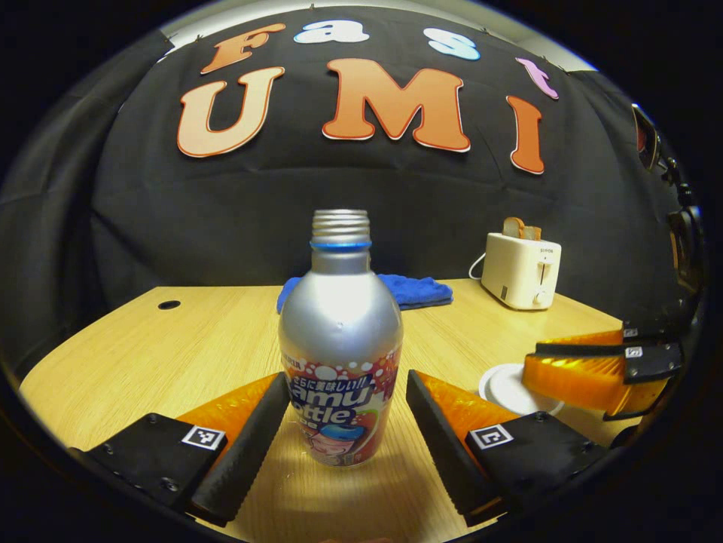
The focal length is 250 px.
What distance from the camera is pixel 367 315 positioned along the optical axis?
0.099 metres

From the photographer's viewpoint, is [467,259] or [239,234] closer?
[239,234]

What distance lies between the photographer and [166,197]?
0.422m

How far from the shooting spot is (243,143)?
419 mm

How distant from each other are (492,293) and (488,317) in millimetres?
146

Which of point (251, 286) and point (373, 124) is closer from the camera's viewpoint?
point (373, 124)

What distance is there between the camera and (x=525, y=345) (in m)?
0.296

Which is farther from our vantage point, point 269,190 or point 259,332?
point 269,190

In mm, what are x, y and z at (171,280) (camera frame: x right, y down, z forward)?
(-511, 24, 503)

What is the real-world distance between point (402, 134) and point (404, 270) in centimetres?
37.0

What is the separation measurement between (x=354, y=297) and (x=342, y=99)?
0.553 m

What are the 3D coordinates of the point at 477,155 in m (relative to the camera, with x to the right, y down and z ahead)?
(0.298, -0.326, 0.488)

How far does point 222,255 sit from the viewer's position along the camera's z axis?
0.505 meters

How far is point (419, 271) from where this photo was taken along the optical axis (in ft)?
1.992

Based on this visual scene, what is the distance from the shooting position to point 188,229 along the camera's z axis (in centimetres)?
46.3

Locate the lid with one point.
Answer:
[506,384]

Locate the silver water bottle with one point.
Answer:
[340, 339]

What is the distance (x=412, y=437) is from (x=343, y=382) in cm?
13.7

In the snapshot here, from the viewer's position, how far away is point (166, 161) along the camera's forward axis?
396mm
